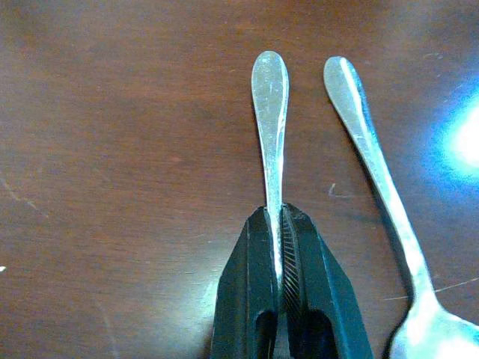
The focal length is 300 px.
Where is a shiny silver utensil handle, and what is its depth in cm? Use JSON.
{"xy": [343, 84], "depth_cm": 12.4}
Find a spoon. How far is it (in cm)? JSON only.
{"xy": [431, 333], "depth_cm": 9.1}
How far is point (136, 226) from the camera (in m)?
0.110
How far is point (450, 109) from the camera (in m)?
0.132
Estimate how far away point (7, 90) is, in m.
0.133
